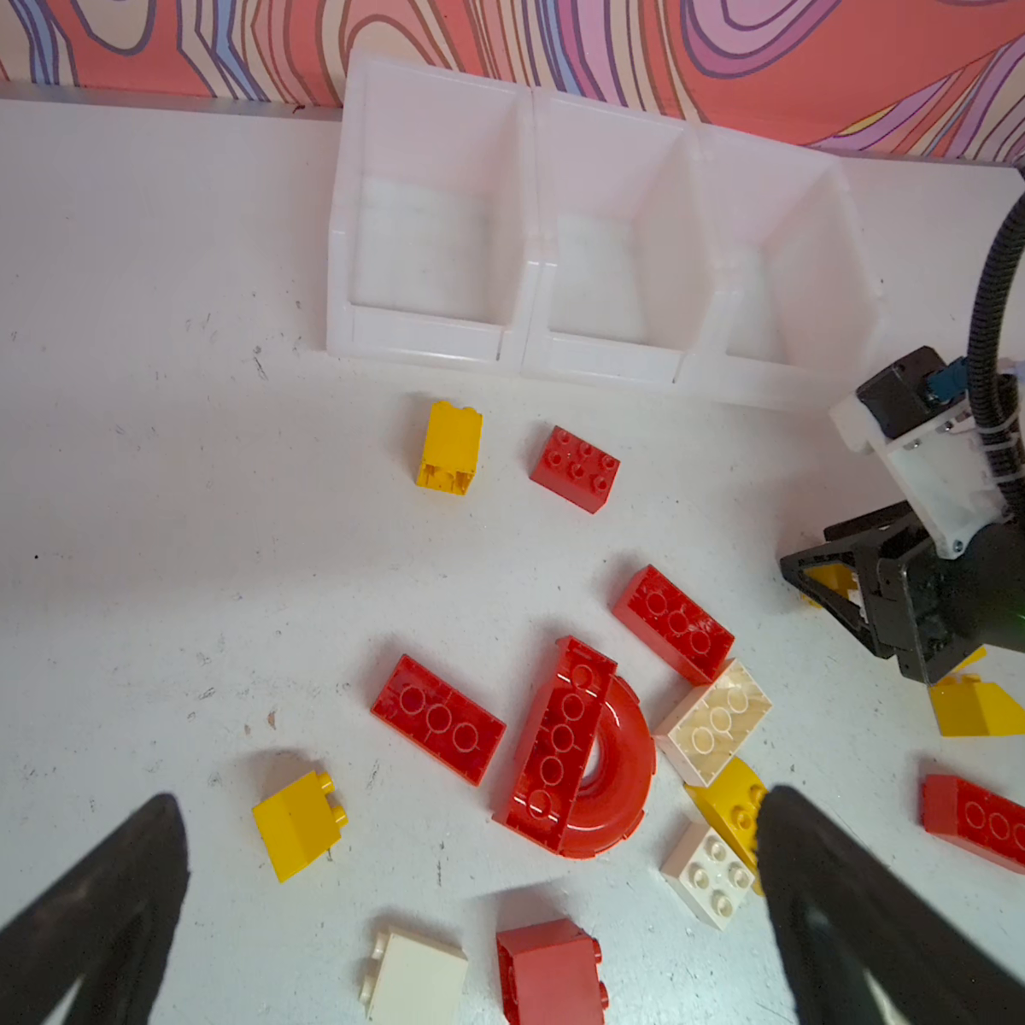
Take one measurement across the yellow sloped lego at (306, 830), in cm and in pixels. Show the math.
Real span ≈ 3.2 cm
Edge pixels: (281, 790), (321, 855)
Span in pixels = √((321 − 281)² + (855 − 790)²) = 76 px
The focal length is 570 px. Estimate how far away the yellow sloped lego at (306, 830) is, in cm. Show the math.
Depth = focal length × real span / span in pixels = 570 × 3.2 / 76 = 24.0 cm
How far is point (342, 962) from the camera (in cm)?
26.6
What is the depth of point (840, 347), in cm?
40.8
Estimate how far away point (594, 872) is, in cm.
30.1
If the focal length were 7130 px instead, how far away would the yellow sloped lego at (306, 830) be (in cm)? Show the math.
Depth = focal length × real span / span in pixels = 7130 × 3.2 / 76 = 300.2 cm
